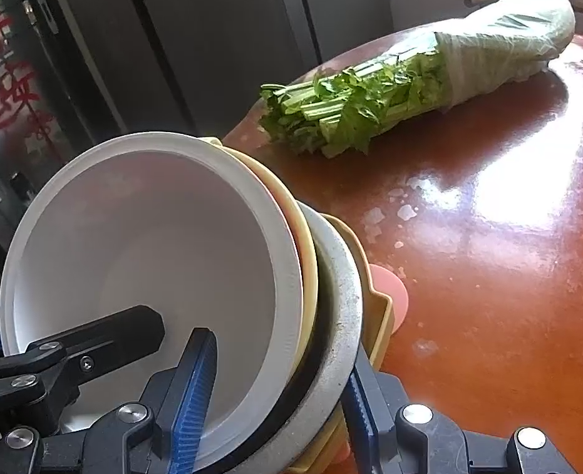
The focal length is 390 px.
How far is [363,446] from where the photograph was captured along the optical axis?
7.6cm

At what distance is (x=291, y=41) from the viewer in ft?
2.582

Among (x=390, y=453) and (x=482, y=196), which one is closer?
(x=390, y=453)

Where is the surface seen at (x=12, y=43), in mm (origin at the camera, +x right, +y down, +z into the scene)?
(-1019, -720, 1017)

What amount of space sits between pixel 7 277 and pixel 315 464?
0.129m

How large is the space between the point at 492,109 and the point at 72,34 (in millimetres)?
1503

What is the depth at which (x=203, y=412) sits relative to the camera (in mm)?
92

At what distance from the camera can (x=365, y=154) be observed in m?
0.290

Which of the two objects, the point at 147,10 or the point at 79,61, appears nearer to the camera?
the point at 147,10

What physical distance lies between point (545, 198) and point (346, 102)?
165 mm

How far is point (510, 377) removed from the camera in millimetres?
159

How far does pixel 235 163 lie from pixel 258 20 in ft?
2.709

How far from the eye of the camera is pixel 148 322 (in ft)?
0.445

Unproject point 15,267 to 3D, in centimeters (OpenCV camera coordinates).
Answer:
(-10.1, 1.1, 11.5)

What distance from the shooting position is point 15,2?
95.8 centimetres

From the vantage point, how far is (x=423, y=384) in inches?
6.70

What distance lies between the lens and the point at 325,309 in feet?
0.358

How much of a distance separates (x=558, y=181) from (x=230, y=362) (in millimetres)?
267

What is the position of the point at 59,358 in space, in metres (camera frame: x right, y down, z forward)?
(-0.071, 0.037, 0.099)

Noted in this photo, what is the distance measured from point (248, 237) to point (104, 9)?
4.308 ft

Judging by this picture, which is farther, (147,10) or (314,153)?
(147,10)

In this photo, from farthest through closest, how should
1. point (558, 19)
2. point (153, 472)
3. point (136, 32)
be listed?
point (136, 32) > point (558, 19) > point (153, 472)

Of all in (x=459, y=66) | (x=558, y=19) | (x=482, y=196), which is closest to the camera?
(x=482, y=196)
